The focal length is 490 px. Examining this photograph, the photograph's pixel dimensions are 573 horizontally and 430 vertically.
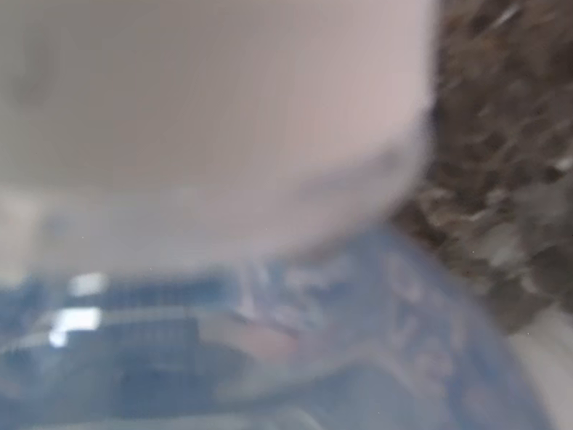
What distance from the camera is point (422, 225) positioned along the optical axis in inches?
4.81

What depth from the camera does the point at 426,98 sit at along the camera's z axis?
113 mm

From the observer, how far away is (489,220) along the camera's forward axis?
12.6 centimetres

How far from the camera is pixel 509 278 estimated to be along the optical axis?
0.132m

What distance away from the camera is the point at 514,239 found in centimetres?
12.9

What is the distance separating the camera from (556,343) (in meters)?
0.099

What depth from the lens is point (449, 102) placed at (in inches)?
4.51

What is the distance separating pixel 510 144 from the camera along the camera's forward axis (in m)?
0.121

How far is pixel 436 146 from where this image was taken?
0.117 meters
